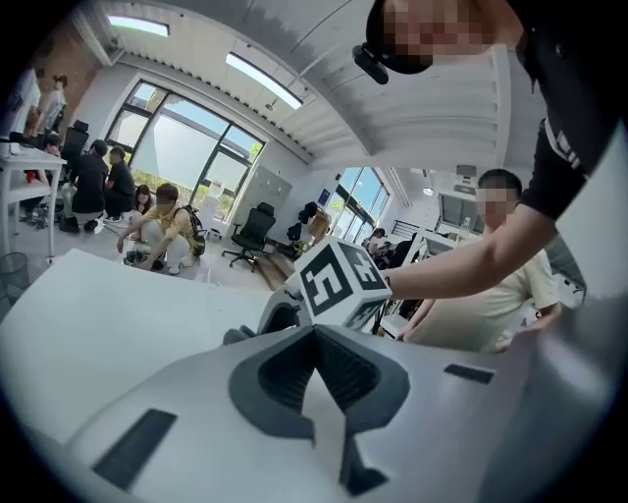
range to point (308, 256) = 0.16 m
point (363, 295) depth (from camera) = 0.11 m
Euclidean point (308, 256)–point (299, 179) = 3.88 m
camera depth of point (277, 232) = 3.70 m
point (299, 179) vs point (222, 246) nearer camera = Point (222, 246)
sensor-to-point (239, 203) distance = 2.62 m
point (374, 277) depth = 0.14 m
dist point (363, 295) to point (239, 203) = 3.05 m
